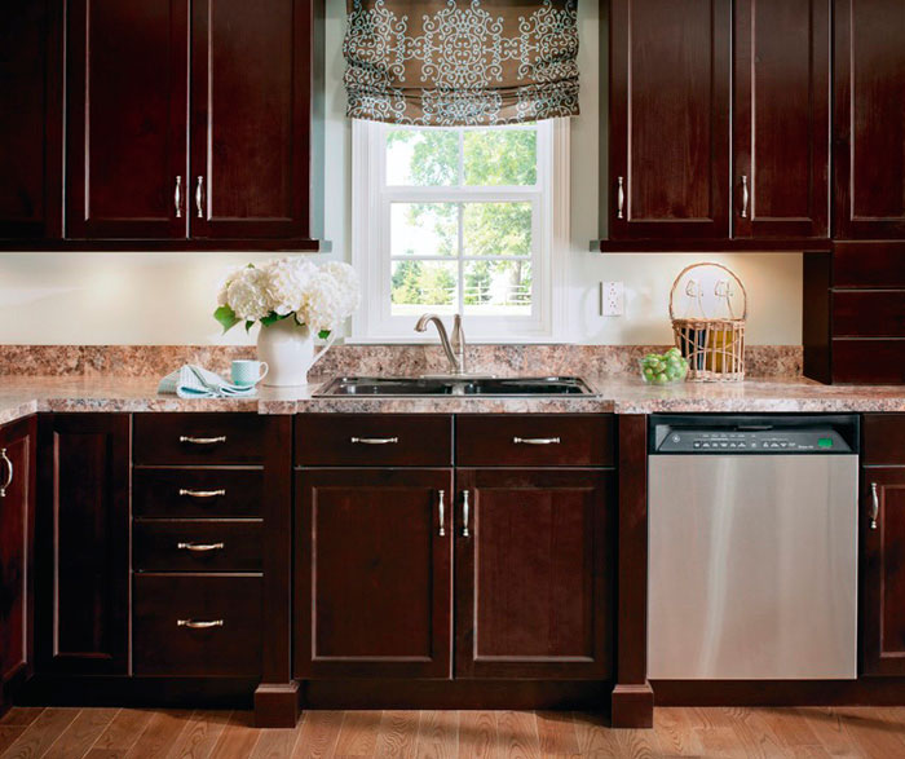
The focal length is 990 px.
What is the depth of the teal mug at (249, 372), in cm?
289.6
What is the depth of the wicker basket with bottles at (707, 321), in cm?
322.1
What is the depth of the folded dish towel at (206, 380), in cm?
283.6
